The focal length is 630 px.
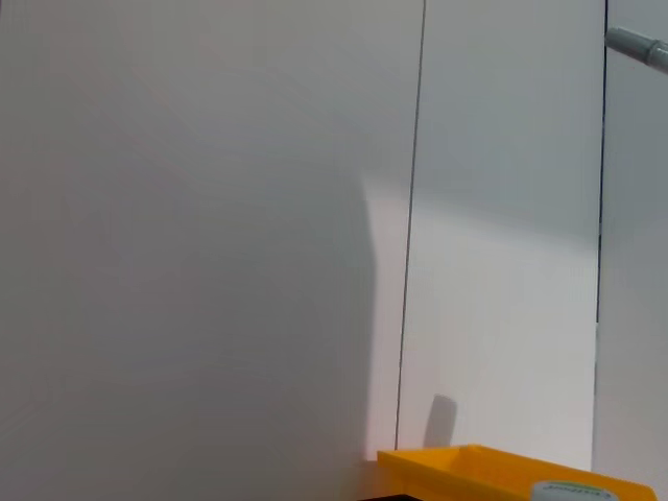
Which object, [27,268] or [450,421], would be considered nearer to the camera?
[27,268]

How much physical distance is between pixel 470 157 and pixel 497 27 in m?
0.168

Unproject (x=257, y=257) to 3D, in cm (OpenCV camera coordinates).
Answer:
(-5.8, 0.4, 52.7)

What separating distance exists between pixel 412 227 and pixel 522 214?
199 mm

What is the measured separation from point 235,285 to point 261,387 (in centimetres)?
8.8

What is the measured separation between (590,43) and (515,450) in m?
0.566

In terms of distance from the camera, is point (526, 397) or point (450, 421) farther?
point (526, 397)

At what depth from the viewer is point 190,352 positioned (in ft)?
1.590

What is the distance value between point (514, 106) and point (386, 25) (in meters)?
0.222

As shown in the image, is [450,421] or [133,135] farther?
[450,421]

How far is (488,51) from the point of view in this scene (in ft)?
2.441

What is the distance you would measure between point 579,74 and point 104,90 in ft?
2.201

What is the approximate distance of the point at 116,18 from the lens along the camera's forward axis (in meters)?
0.460

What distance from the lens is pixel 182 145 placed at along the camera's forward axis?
48.8 cm

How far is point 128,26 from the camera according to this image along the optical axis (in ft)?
1.528

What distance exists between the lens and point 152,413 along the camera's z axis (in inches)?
18.26

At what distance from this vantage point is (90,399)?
0.437 m

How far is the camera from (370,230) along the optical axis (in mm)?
612

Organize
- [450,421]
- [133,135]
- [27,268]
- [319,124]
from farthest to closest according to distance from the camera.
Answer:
1. [450,421]
2. [319,124]
3. [133,135]
4. [27,268]

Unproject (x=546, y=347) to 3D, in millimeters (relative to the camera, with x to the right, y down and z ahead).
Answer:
(276, 118, 803)

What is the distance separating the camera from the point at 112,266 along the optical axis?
449mm

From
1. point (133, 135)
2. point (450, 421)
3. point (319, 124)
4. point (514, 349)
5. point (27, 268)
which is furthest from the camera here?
point (514, 349)

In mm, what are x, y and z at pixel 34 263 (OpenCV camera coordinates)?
(-190, 7, 418)
